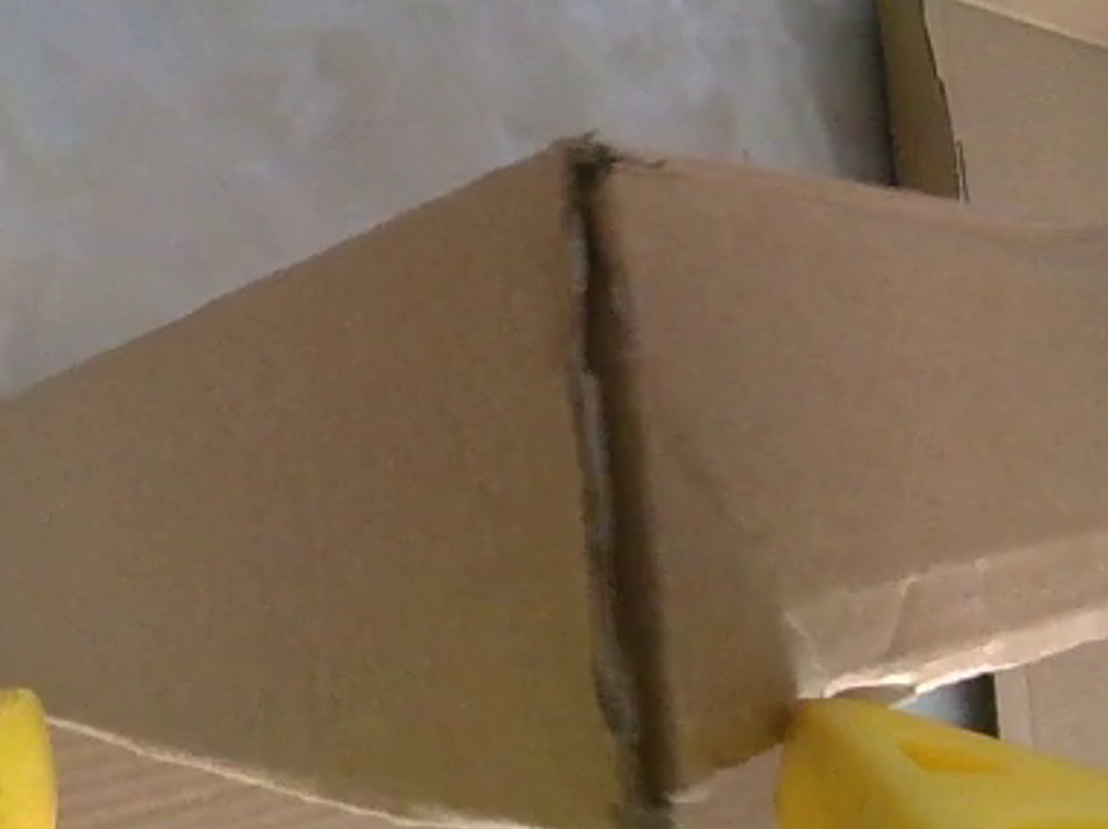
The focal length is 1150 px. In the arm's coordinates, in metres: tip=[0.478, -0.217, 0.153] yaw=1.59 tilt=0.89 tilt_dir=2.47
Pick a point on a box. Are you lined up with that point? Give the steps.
Box: pixel (492, 516)
Spot straight below the gripper: (415, 753)
Offset right in the image: about 0.004 m
Offset up in the image: about 0.019 m
Image right, in the arm's axes = (cos(yaw), sin(yaw)) = (cos(1.59), sin(1.59)) = (-0.019, 1.000)
Image up, in the arm's axes = (-sin(yaw), cos(yaw)) = (-1.000, -0.019)
Move = offset right * image right + offset up * image up = 0.004 * (-0.019, 1.000) + 0.019 * (-1.000, -0.019) = (-0.019, 0.004) m
Goal = tip + move = (0.478, -0.217) + (-0.019, 0.004) = (0.459, -0.213) m
Distance to move = sqrt((-0.019)^2 + 0.004^2) = 0.019 m
Lined up (within 0.02 m)? 0.019 < 0.02, so yes
